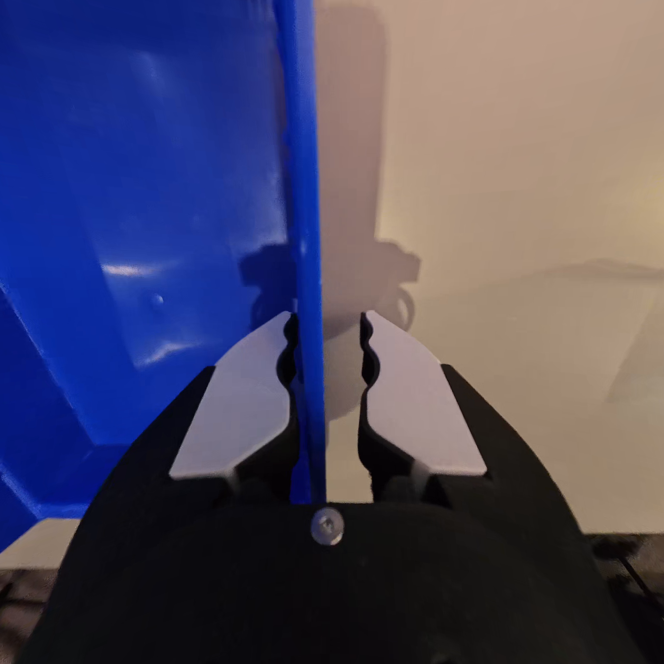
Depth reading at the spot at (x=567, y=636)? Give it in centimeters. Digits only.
3.9

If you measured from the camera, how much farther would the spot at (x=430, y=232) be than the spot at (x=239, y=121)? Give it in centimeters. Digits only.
2.3

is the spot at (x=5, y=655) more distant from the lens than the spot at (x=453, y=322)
yes

